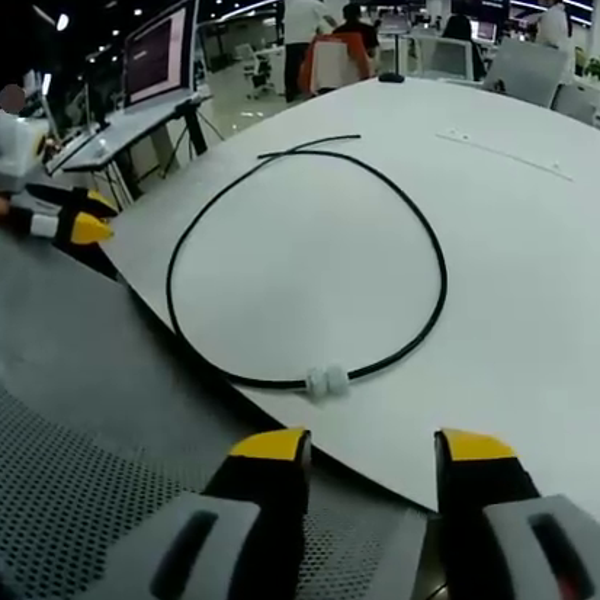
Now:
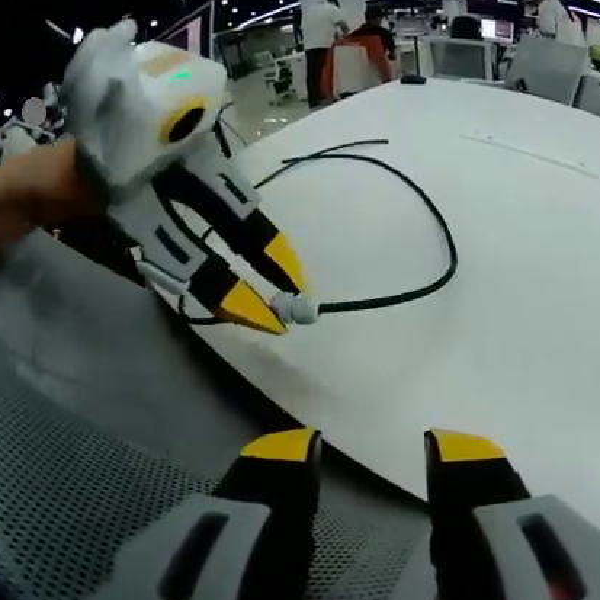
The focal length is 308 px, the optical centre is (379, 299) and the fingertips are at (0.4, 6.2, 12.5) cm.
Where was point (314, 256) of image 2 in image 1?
[291, 253]
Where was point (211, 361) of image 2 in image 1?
[186, 354]
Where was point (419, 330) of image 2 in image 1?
[401, 328]
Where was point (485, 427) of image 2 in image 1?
[481, 424]
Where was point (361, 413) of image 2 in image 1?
[346, 411]
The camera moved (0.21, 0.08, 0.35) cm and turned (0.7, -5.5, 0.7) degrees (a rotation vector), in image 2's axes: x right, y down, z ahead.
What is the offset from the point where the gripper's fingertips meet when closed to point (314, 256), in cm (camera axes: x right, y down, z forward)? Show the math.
In image 1: (291, 253)
Lens distortion: small
With the camera's turn undone = (291, 253) rotated by (-0.7, 5.5, -0.7) degrees = (322, 259)
Shift in x = 322 - 314 = 8 px, too small to triangulate
Estimated depth: about 34.4 cm
Right of the camera: about -7.4 cm
Down from the camera: about -4.9 cm
Offset = (right, down, depth) - fingertips = (-7.4, -4.9, 34.4) - (0.4, 6.2, 12.5) = (-7.8, -11.1, 21.9) cm
If I closed now, would that point be between the fingertips? no
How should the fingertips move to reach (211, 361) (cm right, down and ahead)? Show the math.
In image 1: (186, 354)
Lens distortion: too large to triangulate
Estimated depth: about 27.4 cm
Right of the camera: about -17.0 cm
Down from the camera: about 6.3 cm
Offset = (right, down, depth) - fingertips = (-17.0, 6.3, 27.4) - (0.4, 6.2, 12.5) = (-17.4, 0.1, 14.9) cm
If I closed now, would that point be between the fingertips? no
